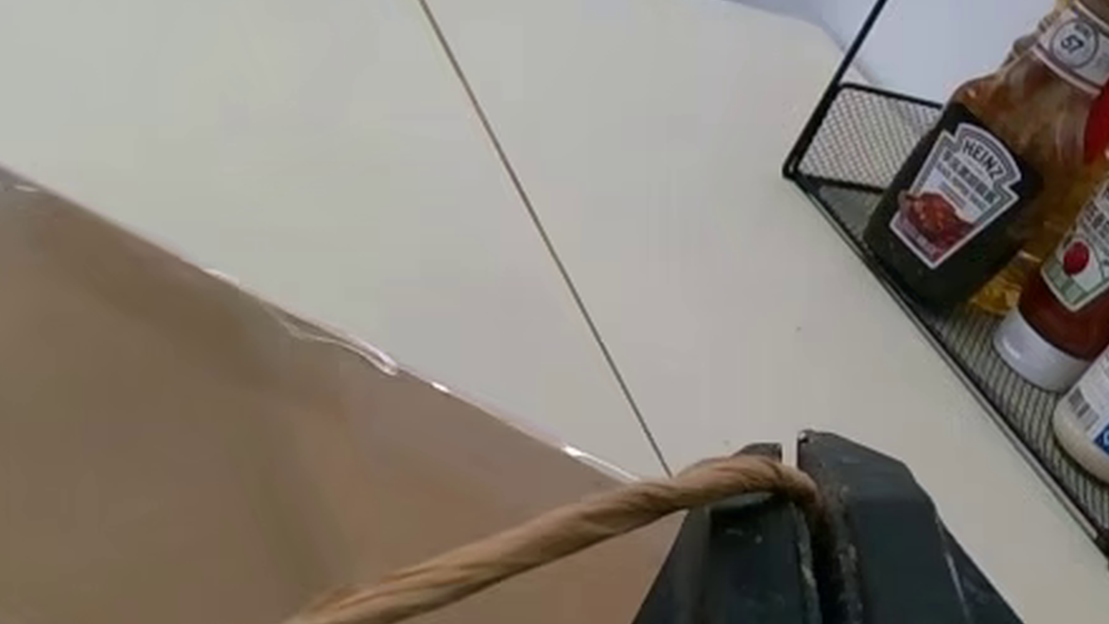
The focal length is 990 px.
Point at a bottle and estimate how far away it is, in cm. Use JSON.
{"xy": [956, 212], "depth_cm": 50.0}
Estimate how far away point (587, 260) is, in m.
0.425
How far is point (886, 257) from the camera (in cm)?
53.1
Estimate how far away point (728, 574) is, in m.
0.071
